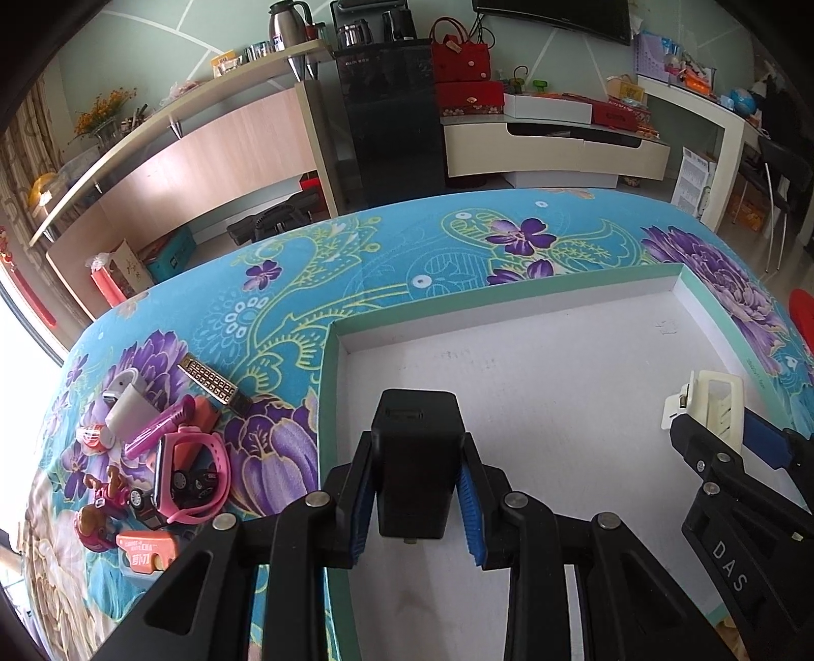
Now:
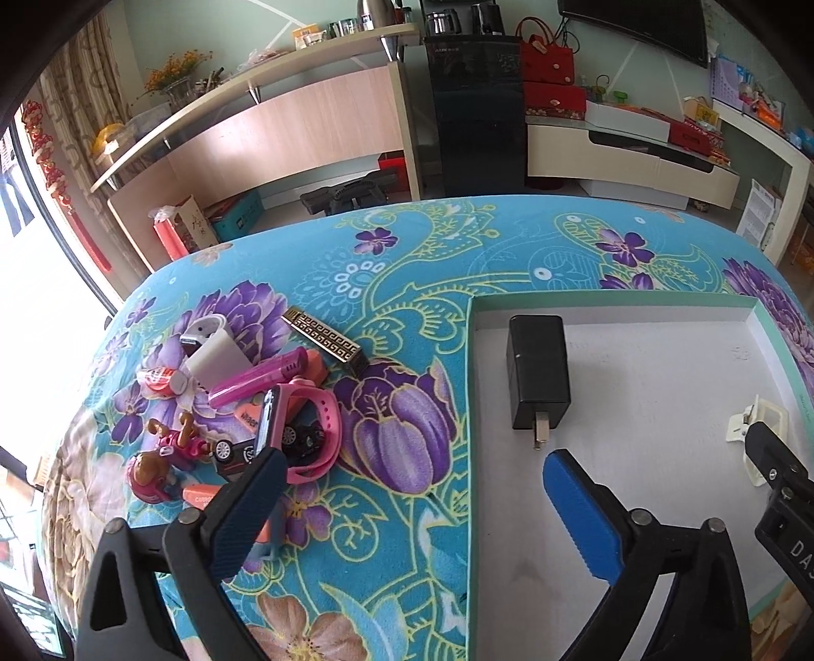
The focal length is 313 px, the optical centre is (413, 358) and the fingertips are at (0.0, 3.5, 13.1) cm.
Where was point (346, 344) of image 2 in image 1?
[226, 387]
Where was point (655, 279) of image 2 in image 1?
[555, 264]
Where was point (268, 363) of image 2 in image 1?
[164, 414]
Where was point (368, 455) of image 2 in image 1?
[255, 492]
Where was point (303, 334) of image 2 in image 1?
[195, 381]
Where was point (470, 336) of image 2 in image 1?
[332, 363]
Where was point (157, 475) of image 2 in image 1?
[96, 526]
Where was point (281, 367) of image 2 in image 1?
[170, 417]
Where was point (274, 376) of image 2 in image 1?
[168, 426]
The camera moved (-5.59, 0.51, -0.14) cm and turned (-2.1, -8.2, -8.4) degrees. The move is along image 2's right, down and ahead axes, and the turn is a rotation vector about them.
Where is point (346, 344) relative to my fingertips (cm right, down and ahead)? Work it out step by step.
Same point in image 1: (226, 387)
Lens distortion: too large to triangulate
Depth by eye ≈ 20.2 cm
Right of the camera = (x - centre x) * depth / focal length = (346 - 413) * 20.2 / 313 = -4.3 cm
Down from the camera = (y - centre y) * depth / focal length = (344 - 358) * 20.2 / 313 = -0.9 cm
Offset = (right, down, depth) - fingertips = (-4.3, -0.9, 20.2) - (0.0, 3.5, 13.1) = (-4.3, -4.4, 7.1) cm
Between the fingers? no
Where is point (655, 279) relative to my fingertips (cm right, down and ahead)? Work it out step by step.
Same point in image 1: (555, 264)
Lens distortion: too large to triangulate
Depth by eye ≈ 21.5 cm
Right of the camera ≈ 22.0 cm
Down from the camera ≈ -7.2 cm
Offset = (right, down, depth) - fingertips = (22.0, -7.2, 21.5) - (0.0, 3.5, 13.1) = (22.0, -10.7, 8.4) cm
Between the fingers? no
